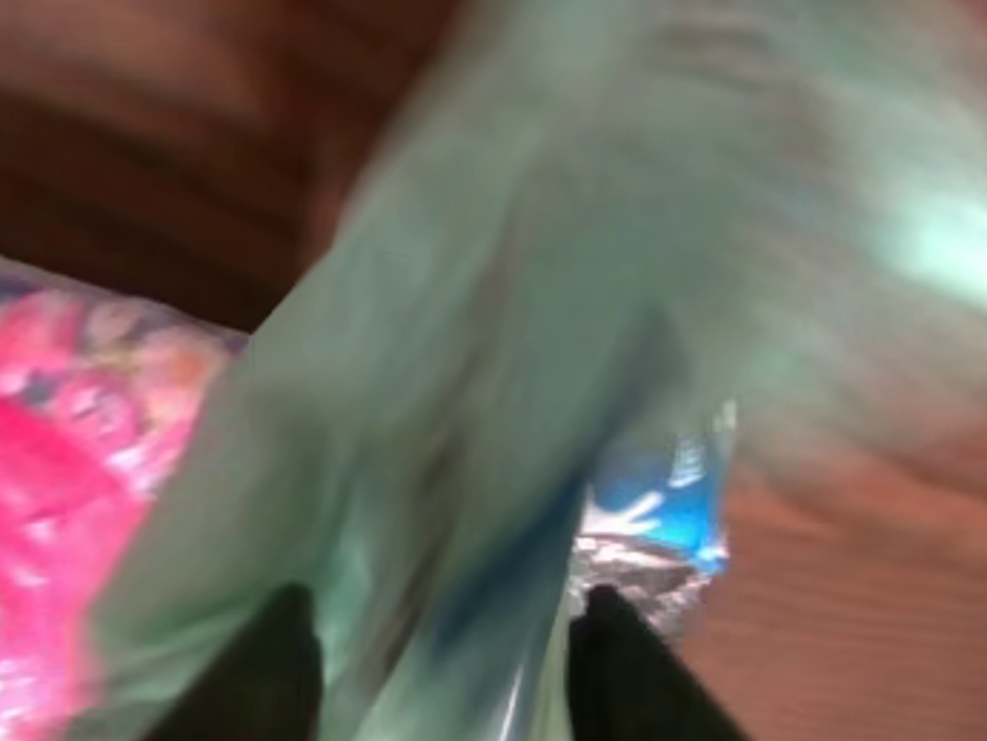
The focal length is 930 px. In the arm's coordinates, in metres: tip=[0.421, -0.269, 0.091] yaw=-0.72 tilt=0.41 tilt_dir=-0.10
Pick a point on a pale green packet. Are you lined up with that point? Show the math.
Pale green packet: pixel (713, 201)
Spot straight below the gripper: (275, 378)
Offset right in the picture ≈ 0.095 m
Offset up in the picture ≈ 0.033 m
Picture right, in the arm's axes = (cos(yaw), sin(yaw)) = (cos(-0.72), sin(-0.72)) = (0.752, -0.659)
Picture up, in the arm's axes = (-sin(yaw), cos(yaw)) = (0.659, 0.752)
Move = offset right × picture right + offset up × picture up = 0.095 × (0.752, -0.659) + 0.033 × (0.659, 0.752) = (0.093, -0.038) m
Target = tip + move = (0.421, -0.269) + (0.093, -0.038) = (0.514, -0.307) m
Length of the move = √(0.093² + (-0.038)²) = 0.100 m
Lined up (within 0.02 m)? 0.100 ≥ 0.02, so no
